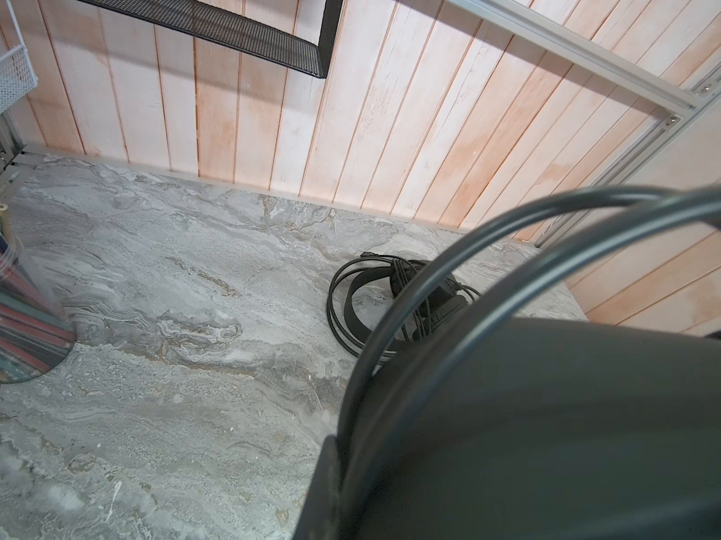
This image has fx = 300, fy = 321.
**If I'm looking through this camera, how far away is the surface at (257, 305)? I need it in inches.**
17.6 in.

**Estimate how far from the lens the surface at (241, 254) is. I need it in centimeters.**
49.3 cm.

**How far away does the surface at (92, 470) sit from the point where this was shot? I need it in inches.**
10.9 in.

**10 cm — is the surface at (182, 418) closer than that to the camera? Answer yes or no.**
No.

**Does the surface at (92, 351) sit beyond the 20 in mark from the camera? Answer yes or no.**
No.

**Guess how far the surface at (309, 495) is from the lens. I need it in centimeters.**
7.0 cm.

